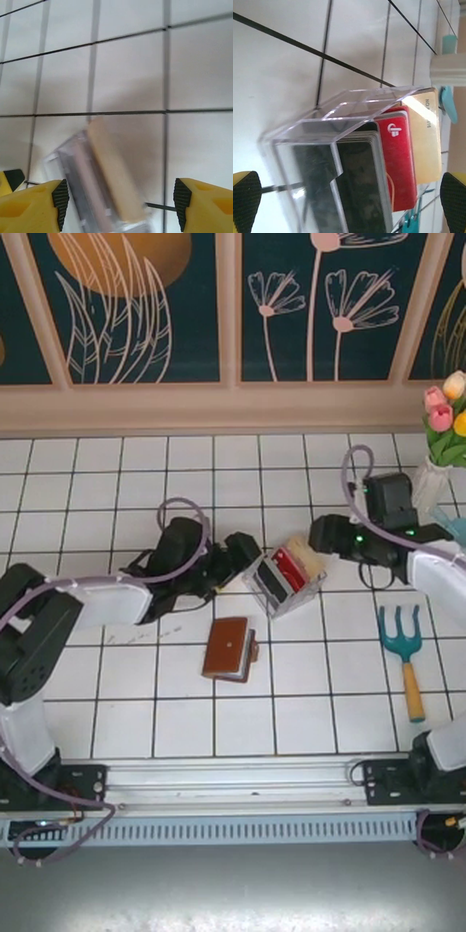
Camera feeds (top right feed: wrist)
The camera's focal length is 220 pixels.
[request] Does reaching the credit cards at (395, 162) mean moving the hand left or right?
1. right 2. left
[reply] 1
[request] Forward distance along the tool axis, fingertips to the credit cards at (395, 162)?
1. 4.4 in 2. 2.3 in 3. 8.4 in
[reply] 2
